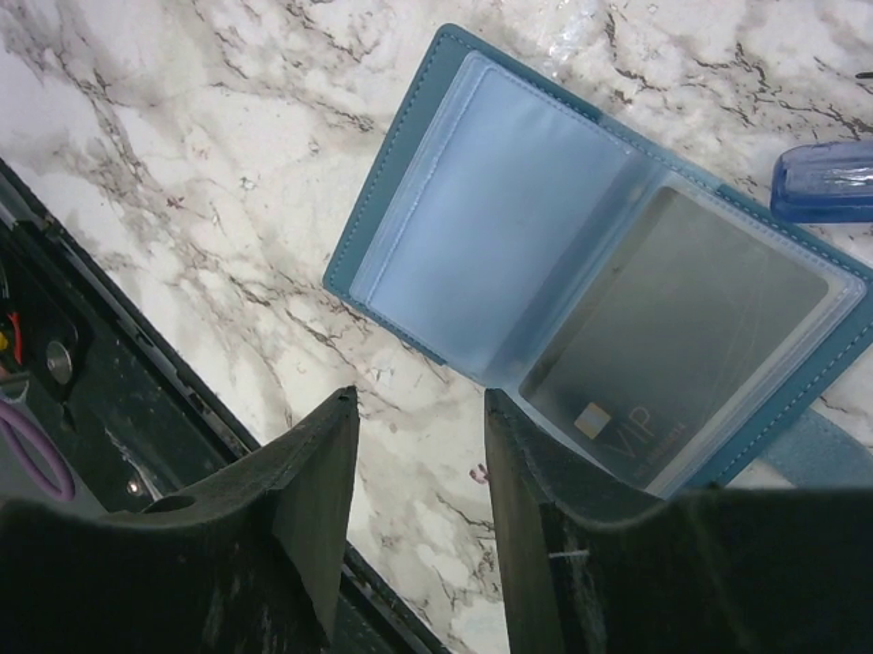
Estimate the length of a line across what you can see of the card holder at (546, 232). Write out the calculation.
Real size ≈ 15.8 cm
Opposite edges: (372, 166), (816, 398)
Size in pixels = √((816 − 372)² + (398 − 166)²) = 501 px
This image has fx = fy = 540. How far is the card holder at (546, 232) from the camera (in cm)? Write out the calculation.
Distance from the camera = focal length × real size ÷ size in pixels = 540 × 15.8 ÷ 501 = 17.0 cm
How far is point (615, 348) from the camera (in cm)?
17.3
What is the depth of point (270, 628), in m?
0.075
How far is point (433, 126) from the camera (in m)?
0.175
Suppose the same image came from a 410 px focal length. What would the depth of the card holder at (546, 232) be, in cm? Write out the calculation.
Distance from the camera = focal length × real size ÷ size in pixels = 410 × 15.8 ÷ 501 = 12.9 cm
